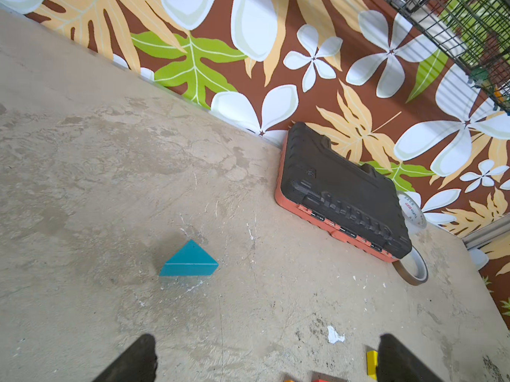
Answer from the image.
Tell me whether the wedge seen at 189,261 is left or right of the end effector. Looks like left.
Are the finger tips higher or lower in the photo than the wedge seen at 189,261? In the photo, the finger tips appear lower than the wedge seen at 189,261.
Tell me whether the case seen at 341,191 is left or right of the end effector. Looks like right.
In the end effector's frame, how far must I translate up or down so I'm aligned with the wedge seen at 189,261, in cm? It's 7.9 cm down.
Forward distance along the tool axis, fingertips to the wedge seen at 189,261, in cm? Roughly 15.3 cm ahead of the tips.
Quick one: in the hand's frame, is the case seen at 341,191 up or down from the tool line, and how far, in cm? Move 8.5 cm down.
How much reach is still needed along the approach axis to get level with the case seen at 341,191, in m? That'd be 0.336 m.
